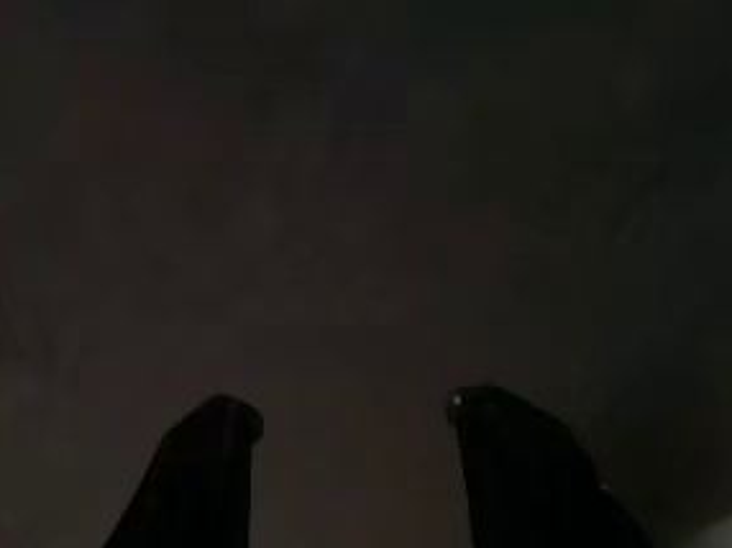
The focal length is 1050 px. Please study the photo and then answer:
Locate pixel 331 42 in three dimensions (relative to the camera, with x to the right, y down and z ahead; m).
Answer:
(-0.007, -0.047, 0.214)

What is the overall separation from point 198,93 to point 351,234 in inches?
2.98

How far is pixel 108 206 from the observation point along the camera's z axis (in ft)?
0.760

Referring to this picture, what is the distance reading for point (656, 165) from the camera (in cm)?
30.1

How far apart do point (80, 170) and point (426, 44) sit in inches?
3.10

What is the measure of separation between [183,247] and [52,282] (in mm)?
33

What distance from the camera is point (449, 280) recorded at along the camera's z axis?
31.3 centimetres

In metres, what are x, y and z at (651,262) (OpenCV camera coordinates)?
(0.092, -0.004, 0.350)

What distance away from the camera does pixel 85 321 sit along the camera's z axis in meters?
0.265

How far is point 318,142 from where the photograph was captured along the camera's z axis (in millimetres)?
239

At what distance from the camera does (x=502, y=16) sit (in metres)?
0.226

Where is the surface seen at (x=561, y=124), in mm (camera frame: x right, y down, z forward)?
(49, -37, 267)

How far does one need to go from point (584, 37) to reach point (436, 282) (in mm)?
95

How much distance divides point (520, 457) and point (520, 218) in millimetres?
210

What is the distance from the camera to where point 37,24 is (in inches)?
7.20

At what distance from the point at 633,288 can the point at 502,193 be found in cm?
9.7

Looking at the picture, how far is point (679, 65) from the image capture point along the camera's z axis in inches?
10.40

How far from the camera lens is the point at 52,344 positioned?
269 mm
